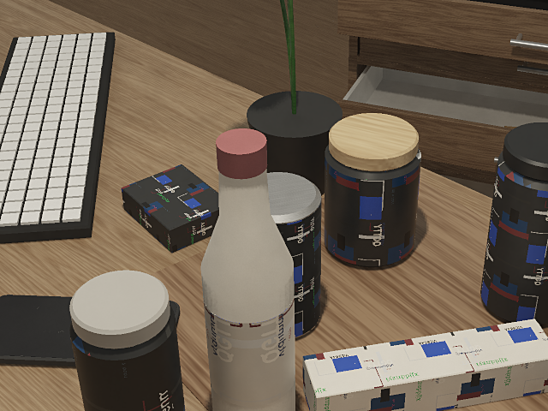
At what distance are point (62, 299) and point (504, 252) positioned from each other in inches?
14.24

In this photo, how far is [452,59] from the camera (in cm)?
176.5

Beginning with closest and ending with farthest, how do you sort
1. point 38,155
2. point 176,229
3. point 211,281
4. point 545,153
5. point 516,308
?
point 211,281, point 545,153, point 516,308, point 176,229, point 38,155

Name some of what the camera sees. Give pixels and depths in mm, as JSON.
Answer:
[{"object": "bottle", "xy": [248, 286], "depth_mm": 582}, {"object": "keyboard", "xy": [52, 134], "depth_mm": 997}]

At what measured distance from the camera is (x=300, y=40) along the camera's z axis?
2.729 m

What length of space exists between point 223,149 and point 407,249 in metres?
0.320

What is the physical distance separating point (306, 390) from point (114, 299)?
0.185m

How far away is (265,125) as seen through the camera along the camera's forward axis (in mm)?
873

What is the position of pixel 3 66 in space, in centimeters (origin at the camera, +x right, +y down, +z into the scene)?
(-32.8, -16.9, 114.5)

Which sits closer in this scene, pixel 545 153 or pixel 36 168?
pixel 545 153

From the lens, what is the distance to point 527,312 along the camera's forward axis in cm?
74.4

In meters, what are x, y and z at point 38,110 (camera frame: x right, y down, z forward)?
(-0.259, -0.104, 1.041)

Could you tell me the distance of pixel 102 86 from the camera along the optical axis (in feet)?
3.588

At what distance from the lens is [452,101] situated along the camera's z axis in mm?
1910

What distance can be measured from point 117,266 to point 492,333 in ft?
1.092

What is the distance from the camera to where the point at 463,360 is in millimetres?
677

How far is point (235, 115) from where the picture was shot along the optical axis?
1.058 meters

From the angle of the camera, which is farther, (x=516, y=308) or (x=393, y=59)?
(x=393, y=59)
